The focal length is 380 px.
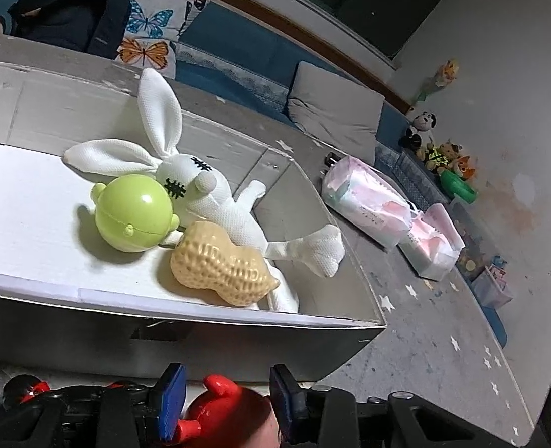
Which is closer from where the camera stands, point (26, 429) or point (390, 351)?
point (26, 429)

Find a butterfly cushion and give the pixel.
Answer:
[151,20]

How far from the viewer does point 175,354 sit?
6.43 inches

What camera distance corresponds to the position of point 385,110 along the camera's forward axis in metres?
2.35

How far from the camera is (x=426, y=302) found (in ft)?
1.58

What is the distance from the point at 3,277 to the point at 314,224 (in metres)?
0.24

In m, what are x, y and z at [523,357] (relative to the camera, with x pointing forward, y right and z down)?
(1.661, 1.422, 0.666)

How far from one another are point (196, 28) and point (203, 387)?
71.51 inches

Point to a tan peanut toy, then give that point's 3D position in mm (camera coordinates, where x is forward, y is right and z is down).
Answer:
(222, 271), at (227, -33, 29)

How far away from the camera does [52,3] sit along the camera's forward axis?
2.869 feet

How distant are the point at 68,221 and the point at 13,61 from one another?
295 mm

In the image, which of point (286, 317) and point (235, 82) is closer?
point (286, 317)

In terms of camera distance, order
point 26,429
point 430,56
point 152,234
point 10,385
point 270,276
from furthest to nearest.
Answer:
point 430,56, point 270,276, point 152,234, point 10,385, point 26,429

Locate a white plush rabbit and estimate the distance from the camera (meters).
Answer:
(207, 191), 0.259 meters

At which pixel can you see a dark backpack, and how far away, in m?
[76, 15], 0.942 m

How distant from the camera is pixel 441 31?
8.395 feet

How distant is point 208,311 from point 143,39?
148.9cm

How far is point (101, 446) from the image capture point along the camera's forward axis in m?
0.06

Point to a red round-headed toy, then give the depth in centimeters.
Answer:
[227,422], 13.5 centimeters

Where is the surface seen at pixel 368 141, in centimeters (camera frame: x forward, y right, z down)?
(213.9, 55.1, -49.7)

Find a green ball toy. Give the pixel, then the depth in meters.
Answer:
[134, 213], 0.206 meters

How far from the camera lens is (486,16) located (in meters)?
2.22

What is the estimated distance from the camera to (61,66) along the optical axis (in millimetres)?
391
